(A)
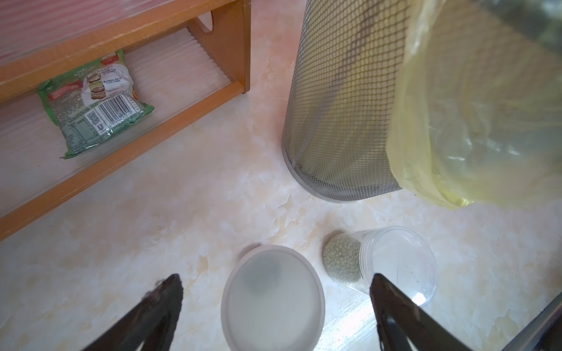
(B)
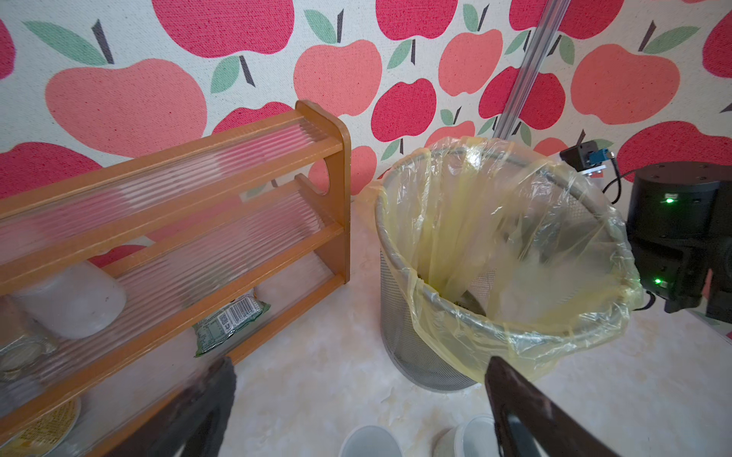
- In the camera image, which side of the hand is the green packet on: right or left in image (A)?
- Left
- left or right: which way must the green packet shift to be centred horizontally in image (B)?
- Right
